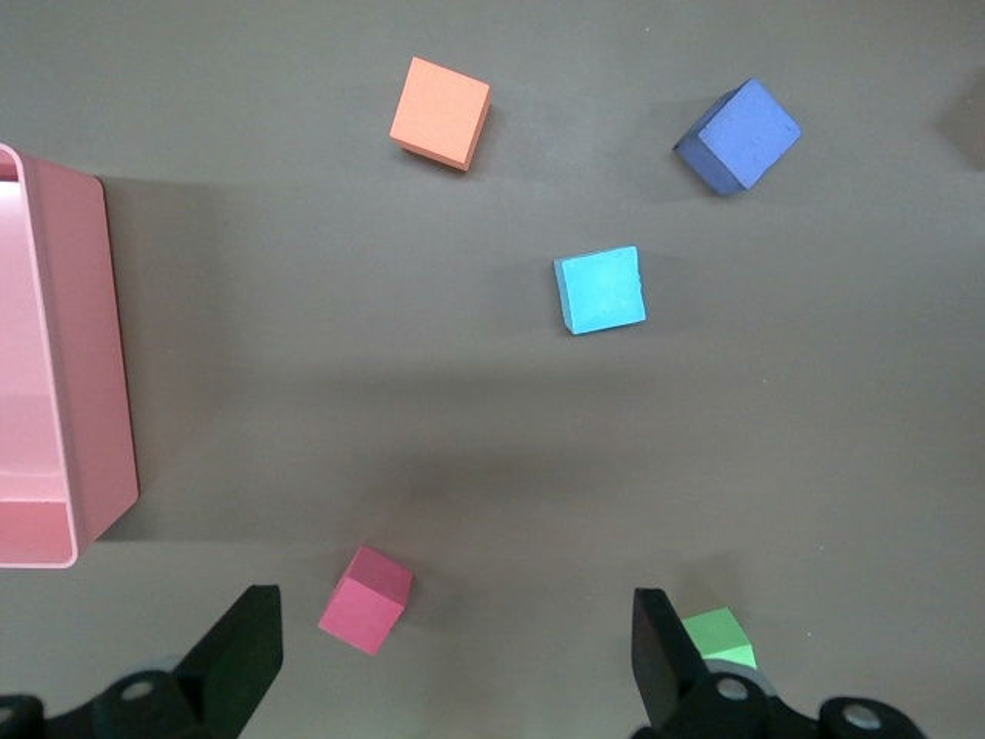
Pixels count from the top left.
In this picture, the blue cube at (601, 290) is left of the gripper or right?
right

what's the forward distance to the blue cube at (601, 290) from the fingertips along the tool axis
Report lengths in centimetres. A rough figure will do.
32 cm

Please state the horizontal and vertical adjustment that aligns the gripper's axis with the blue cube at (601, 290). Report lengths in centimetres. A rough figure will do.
right by 9 cm / up by 10 cm

